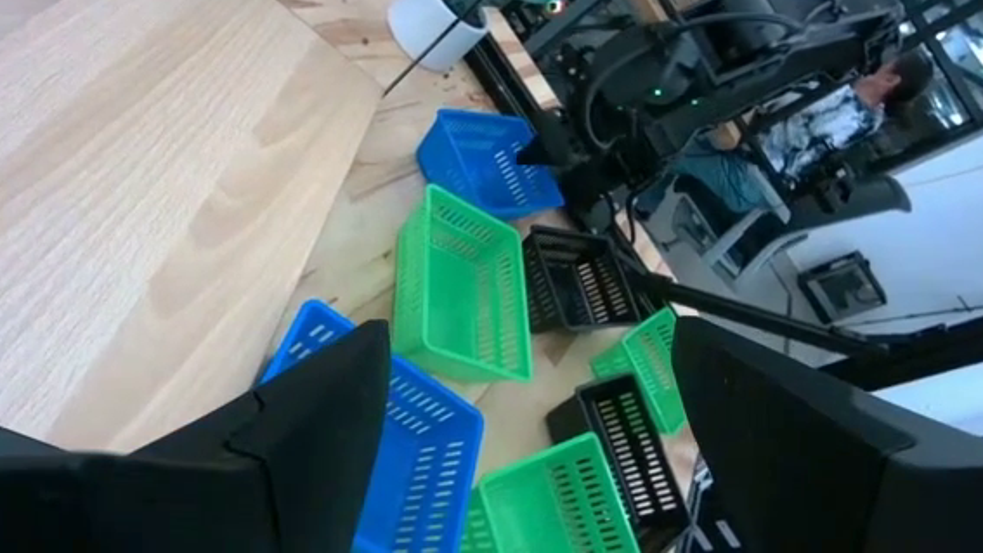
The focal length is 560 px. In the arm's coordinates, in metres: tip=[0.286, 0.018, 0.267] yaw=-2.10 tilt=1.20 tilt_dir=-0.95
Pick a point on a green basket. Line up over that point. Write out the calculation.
Green basket: pixel (462, 309)
Going straight down, the gripper lands at: (113, 529)
Offset right in the image ~ 0.230 m
Offset up in the image ~ 0.226 m
Image right, in the arm's axes = (cos(yaw), sin(yaw)) = (cos(-2.10), sin(-2.10)) = (-0.505, -0.863)
Image up, in the arm's axes = (-sin(yaw), cos(yaw)) = (0.863, -0.505)
Move = offset right * image right + offset up * image up = 0.230 * (-0.505, -0.863) + 0.226 * (0.863, -0.505) = (0.079, -0.313) m
Goal = tip + move = (0.286, 0.018) + (0.079, -0.313) = (0.365, -0.295) m
Length of the move = sqrt(0.079**2 + (-0.313)**2) = 0.323 m
Already lined up (within 0.02 m)? 0.323 >= 0.02, so no
